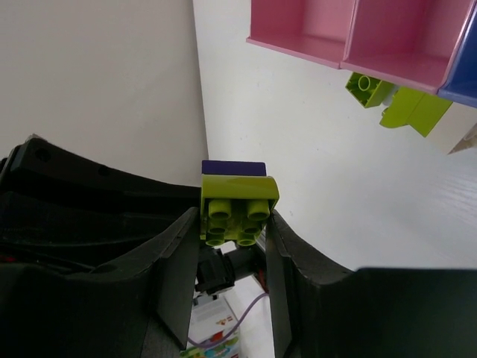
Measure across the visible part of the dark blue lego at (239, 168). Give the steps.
True size ≈ 3.0 cm
Edges: (202, 167), (265, 169)
Size in pixels = √((265 - 202)² + (169 - 167)²) = 63 px
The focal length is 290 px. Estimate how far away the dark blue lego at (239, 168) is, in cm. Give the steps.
Distance = focal length · true size / size in pixels = 290 · 3.0 / 63 = 13.8 cm
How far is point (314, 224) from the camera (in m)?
0.417
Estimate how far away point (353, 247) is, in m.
0.352
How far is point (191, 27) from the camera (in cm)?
68.1
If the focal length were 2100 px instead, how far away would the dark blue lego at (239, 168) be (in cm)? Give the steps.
Distance = focal length · true size / size in pixels = 2100 · 3.0 / 63 = 100.0 cm
